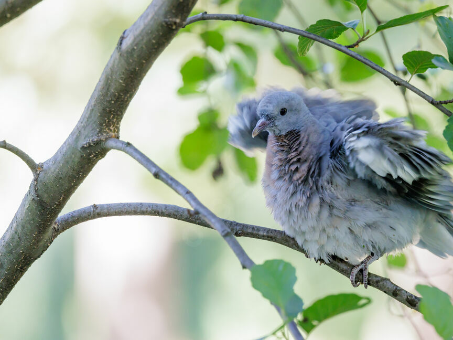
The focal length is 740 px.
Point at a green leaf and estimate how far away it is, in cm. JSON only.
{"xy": [409, 18], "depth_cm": 67.4}
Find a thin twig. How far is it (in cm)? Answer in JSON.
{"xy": [395, 68], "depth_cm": 89.8}
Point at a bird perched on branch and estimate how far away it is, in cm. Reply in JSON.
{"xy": [353, 180], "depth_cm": 85.9}
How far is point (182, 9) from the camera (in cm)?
63.1
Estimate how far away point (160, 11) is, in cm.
63.4
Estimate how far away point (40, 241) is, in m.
0.738
